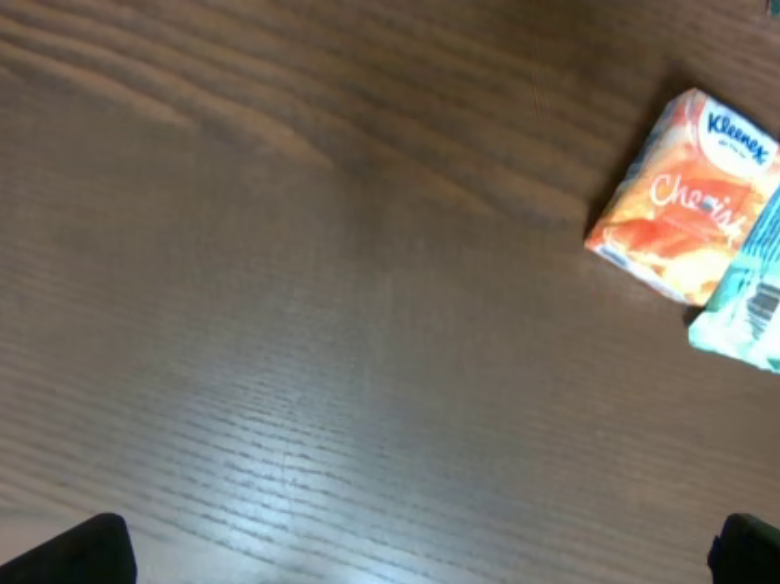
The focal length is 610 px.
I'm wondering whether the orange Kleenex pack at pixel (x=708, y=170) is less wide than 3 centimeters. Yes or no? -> No
